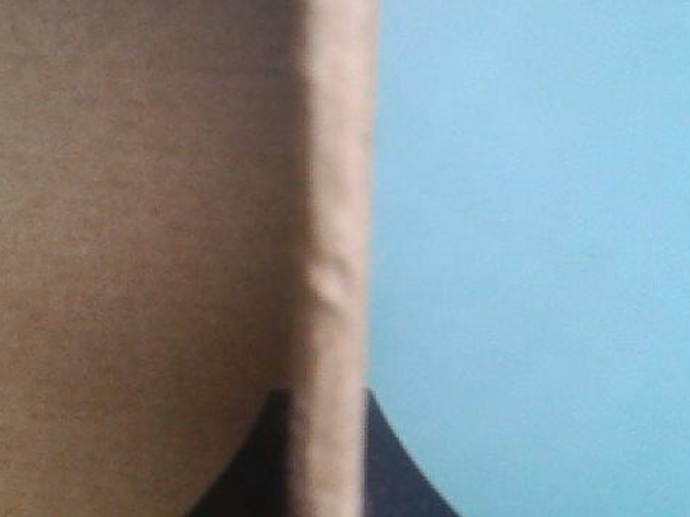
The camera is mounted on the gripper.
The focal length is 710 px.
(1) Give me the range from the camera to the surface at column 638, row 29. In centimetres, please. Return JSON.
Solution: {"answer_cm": 26.3}
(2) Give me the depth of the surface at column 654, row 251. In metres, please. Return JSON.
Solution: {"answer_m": 0.266}
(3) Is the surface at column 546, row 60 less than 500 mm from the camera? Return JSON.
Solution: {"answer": true}
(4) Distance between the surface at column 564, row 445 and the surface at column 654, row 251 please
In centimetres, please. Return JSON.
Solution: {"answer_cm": 7.7}
